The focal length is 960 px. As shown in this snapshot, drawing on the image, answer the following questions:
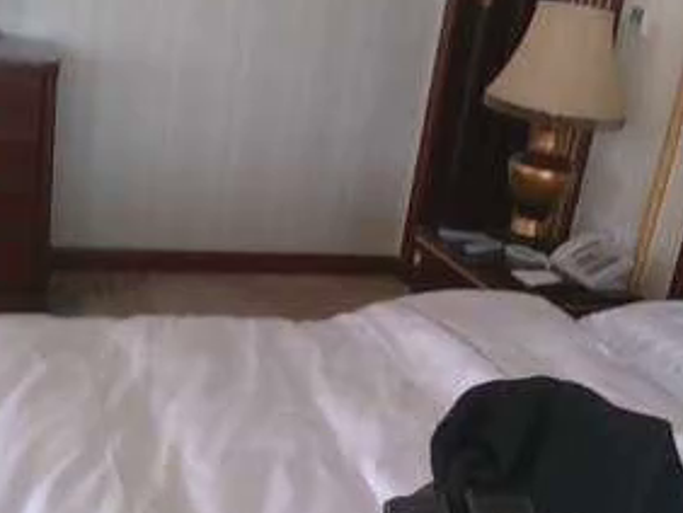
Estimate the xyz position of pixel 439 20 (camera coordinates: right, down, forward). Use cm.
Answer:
(41.2, -98.2, 400.8)

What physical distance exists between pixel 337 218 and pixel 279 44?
2.575 feet

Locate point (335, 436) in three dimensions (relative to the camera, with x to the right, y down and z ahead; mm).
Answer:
(-9, 298, 1567)

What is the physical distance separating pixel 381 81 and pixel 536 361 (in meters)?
2.40

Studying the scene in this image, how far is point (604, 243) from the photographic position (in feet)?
8.85

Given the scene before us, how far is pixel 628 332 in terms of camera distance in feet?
7.23

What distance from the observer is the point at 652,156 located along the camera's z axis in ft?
9.06

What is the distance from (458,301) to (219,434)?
2.687ft

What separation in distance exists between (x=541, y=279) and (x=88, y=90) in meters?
1.92

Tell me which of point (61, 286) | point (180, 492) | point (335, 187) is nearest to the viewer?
point (180, 492)

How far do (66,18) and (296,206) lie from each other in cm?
116.3

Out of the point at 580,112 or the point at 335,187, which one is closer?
the point at 580,112

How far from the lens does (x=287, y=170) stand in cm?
399.3

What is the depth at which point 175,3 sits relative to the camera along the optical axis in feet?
11.86

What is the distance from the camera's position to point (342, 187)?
410.9cm

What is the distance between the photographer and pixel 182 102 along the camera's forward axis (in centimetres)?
374.7

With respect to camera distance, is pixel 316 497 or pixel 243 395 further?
pixel 243 395

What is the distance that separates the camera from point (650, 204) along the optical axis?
9.033 ft

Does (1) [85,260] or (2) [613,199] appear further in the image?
(1) [85,260]

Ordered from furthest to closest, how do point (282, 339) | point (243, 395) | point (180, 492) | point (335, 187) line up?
point (335, 187)
point (282, 339)
point (243, 395)
point (180, 492)

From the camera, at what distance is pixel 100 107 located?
3.64 meters

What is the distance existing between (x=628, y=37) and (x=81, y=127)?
199.7 cm

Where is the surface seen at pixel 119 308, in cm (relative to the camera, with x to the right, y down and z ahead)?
(-79.1, 19.0, 347.9)
